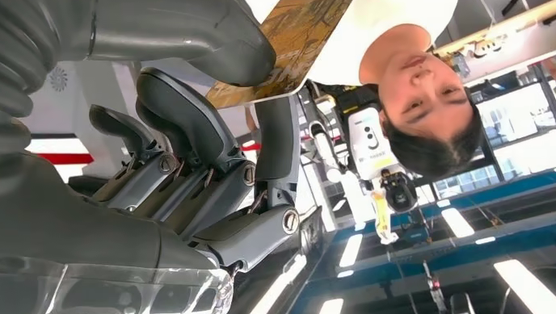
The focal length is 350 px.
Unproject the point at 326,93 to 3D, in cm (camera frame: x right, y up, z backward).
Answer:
(31.7, 41.7, -227.2)

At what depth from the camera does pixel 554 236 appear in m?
3.295

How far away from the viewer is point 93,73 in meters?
1.338

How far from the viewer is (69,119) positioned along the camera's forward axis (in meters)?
1.332

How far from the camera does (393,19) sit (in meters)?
0.737

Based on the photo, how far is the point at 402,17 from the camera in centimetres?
73.5

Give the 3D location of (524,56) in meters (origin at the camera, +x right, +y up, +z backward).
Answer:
(1.710, 0.698, -2.427)

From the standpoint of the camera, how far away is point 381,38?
0.752 m

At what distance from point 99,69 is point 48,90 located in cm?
22.2

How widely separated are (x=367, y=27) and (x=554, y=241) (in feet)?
12.017

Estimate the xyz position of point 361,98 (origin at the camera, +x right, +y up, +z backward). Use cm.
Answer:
(50.3, 35.7, -210.8)

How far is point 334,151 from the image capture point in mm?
2158

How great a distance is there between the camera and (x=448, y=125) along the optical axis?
2.051ft

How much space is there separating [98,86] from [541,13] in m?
2.684

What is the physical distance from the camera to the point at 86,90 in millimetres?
1294
